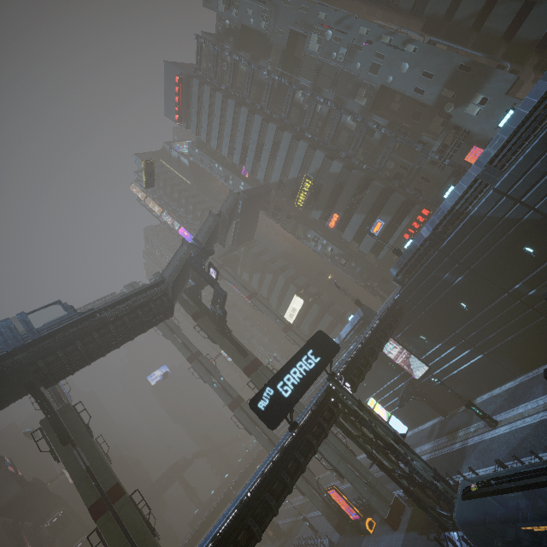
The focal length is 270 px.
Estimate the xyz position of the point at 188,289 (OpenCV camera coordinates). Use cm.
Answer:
(-1065, 198, 3425)

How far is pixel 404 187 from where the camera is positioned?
3362cm

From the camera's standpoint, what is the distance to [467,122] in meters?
28.8

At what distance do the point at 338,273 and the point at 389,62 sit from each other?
126ft

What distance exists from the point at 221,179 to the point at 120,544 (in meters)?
51.9

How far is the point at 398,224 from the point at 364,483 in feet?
93.3

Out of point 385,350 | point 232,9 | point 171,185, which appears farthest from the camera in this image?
point 171,185

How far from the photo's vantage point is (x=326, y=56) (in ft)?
114

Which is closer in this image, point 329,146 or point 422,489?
point 422,489

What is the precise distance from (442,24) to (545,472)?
39206mm

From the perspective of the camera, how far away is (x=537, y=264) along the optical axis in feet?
66.2

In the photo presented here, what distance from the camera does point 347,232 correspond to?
131ft

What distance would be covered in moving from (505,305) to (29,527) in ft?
315

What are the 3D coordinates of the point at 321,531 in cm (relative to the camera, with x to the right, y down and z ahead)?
(642, 3427, 3638)

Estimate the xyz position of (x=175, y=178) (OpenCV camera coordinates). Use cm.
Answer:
(-2565, -2498, 7169)

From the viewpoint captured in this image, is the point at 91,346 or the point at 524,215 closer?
the point at 524,215

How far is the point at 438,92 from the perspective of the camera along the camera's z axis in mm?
29312

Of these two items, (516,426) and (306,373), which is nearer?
(306,373)

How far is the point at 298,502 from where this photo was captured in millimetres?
55156

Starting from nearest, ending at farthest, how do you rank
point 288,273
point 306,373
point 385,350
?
point 306,373 < point 385,350 < point 288,273

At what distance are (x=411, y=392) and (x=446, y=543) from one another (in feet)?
46.9

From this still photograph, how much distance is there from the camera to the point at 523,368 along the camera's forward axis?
2366 centimetres

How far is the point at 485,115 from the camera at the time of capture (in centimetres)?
2767
